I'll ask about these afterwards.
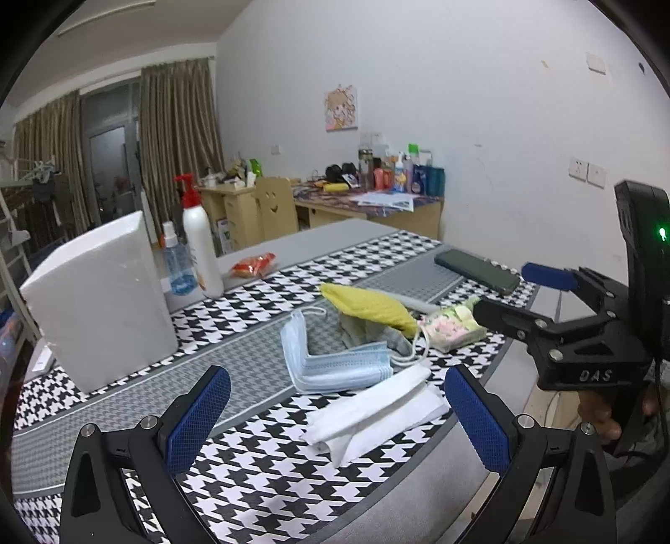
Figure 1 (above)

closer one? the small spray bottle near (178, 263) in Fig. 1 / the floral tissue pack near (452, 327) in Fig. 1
the floral tissue pack
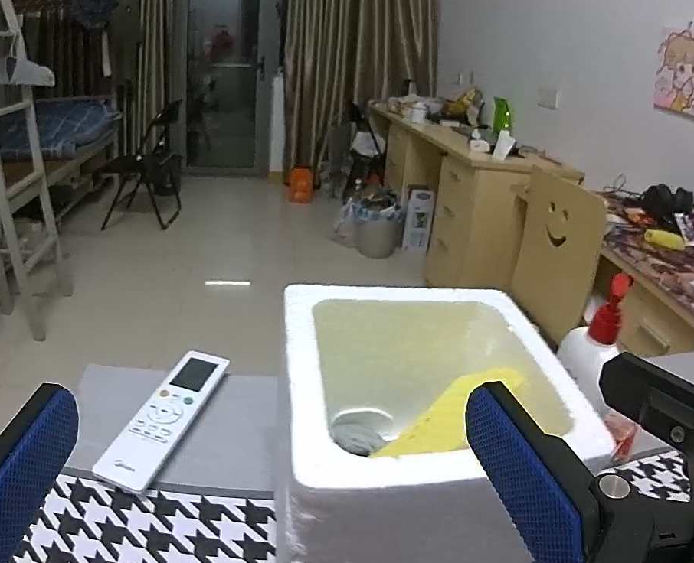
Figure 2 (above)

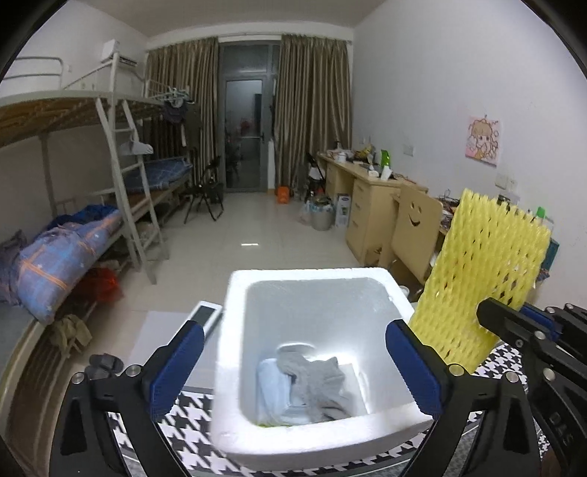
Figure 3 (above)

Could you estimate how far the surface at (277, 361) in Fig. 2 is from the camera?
around 1.734 m
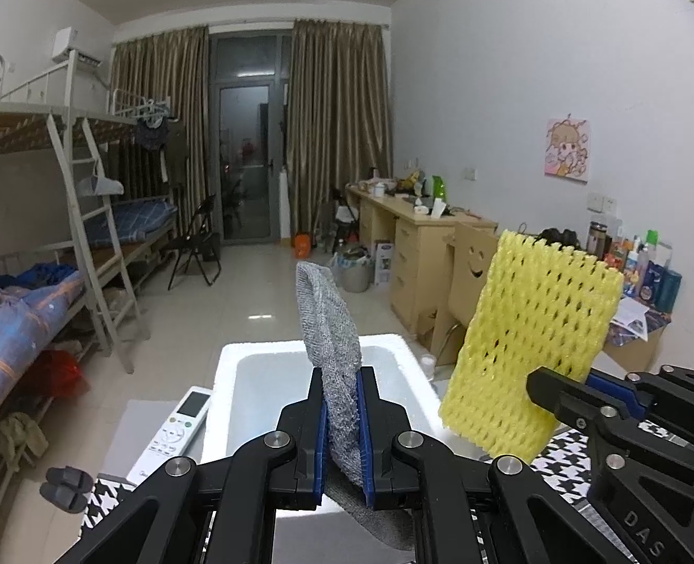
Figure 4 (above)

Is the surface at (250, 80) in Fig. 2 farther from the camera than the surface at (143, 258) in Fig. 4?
yes
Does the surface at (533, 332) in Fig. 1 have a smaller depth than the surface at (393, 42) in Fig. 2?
yes
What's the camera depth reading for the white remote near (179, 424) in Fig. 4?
around 0.354 m
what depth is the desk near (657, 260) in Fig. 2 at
around 0.977 m
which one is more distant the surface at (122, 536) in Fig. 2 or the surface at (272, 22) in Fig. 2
the surface at (272, 22) in Fig. 2
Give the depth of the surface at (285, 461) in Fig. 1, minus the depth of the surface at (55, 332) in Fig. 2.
-1.467 m
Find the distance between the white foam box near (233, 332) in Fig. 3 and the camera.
around 0.163 m
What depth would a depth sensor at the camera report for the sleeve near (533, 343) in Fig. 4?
around 0.134 m
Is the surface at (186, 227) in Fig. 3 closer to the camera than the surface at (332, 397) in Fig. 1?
no
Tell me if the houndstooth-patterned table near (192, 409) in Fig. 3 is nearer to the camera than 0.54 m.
yes
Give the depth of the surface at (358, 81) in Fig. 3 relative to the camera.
around 2.819 m
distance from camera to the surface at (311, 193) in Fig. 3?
around 2.930 m
